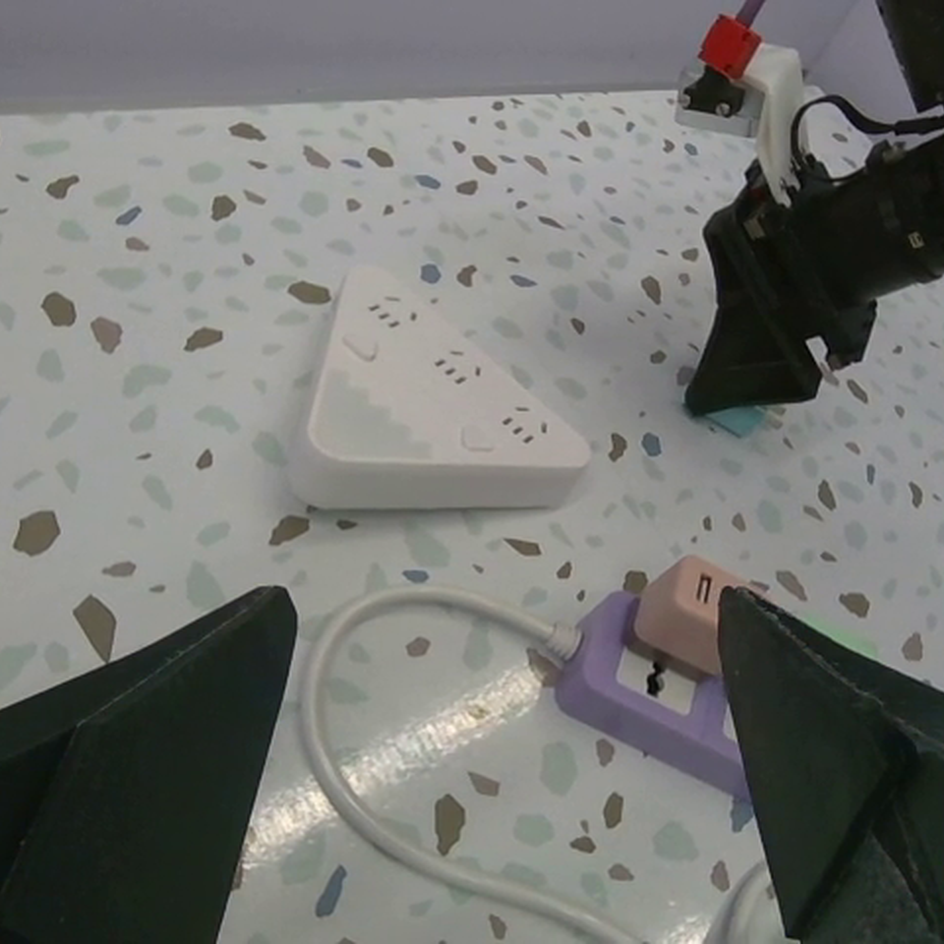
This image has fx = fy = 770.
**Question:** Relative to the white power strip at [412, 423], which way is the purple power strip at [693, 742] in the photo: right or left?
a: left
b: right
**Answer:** b

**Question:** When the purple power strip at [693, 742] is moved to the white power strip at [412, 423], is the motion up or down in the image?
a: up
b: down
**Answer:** a

